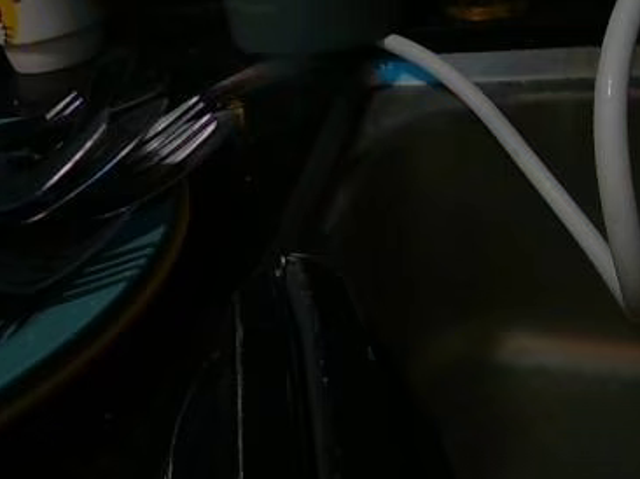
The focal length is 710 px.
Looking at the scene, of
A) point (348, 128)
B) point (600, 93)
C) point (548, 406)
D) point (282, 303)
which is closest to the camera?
point (282, 303)

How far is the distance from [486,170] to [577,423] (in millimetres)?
155

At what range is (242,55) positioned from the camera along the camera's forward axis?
0.42m

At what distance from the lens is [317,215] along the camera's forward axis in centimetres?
31.3

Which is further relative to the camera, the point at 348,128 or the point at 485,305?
the point at 485,305

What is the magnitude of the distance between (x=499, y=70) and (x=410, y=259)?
0.12 metres

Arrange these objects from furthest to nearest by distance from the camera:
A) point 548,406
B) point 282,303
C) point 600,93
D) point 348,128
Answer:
point 548,406 → point 348,128 → point 600,93 → point 282,303

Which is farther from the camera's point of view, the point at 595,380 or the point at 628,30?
the point at 595,380

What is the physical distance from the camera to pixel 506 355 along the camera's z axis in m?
0.46

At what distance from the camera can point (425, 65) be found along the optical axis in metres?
0.40

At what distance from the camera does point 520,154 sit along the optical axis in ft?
1.26

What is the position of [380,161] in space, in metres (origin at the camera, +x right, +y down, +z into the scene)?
(0.031, -0.041, 0.374)

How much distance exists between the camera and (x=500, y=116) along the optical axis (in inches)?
15.26

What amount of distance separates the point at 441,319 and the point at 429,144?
0.11 meters

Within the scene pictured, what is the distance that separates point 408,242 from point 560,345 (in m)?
0.13

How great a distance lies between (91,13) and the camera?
444 mm

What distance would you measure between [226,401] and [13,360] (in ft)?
0.39

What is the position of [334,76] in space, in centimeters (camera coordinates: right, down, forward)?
(0.8, -9.2, 39.4)

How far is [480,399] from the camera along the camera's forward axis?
1.455 ft

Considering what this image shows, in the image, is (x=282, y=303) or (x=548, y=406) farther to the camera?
(x=548, y=406)

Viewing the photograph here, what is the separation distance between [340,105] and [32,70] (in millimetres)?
222

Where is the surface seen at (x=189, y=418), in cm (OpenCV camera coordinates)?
(-1.5, 2.0, 7.9)

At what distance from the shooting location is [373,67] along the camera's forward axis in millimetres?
415
